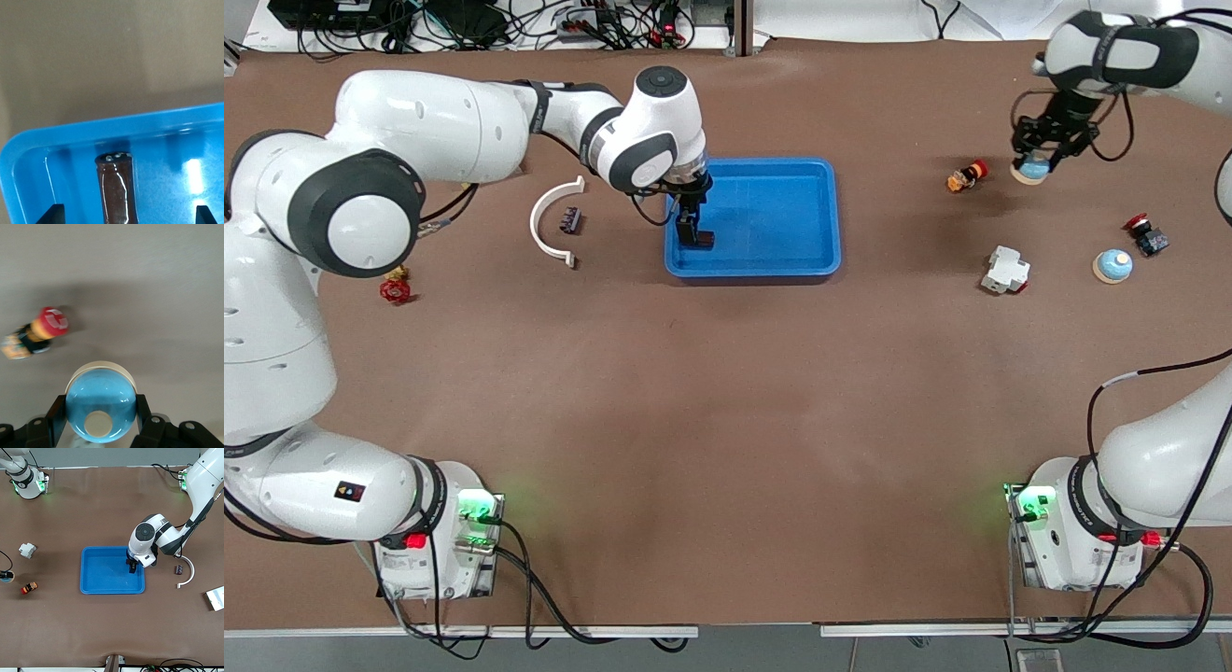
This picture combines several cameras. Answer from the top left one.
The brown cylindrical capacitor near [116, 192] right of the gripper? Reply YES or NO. NO
